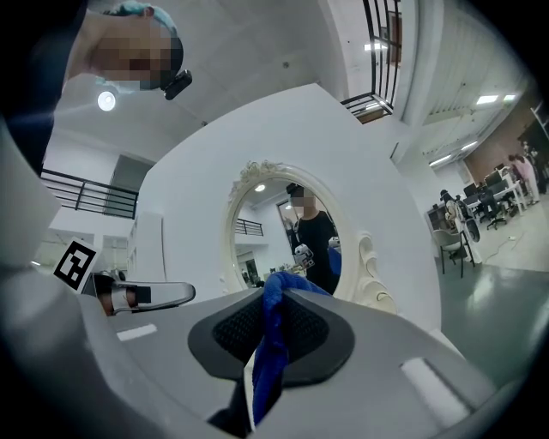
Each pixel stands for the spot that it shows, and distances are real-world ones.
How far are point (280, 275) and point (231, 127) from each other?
1045 millimetres

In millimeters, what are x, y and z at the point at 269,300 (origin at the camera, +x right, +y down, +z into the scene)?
(-2, 61, 91)

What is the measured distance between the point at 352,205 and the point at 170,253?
1.349 m

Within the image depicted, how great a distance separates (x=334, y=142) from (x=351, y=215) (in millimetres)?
305

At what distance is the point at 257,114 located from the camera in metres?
0.685

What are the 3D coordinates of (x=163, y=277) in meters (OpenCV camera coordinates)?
(-1.099, 0.569, 1.023)

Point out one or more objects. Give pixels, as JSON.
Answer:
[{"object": "blue cloth", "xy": [268, 363]}]

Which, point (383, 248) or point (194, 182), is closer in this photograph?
point (383, 248)

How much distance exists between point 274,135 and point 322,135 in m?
0.239

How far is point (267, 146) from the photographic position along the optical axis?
1.949ft

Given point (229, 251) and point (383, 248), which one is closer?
point (383, 248)

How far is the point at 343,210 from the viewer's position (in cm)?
37.5

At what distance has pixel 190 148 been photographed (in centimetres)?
109.5

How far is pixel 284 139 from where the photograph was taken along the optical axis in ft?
1.812

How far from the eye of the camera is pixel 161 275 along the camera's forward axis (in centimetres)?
102.0

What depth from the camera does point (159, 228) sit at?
3.771 feet

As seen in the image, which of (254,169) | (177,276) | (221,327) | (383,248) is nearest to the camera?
(221,327)

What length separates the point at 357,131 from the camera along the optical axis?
0.409 metres
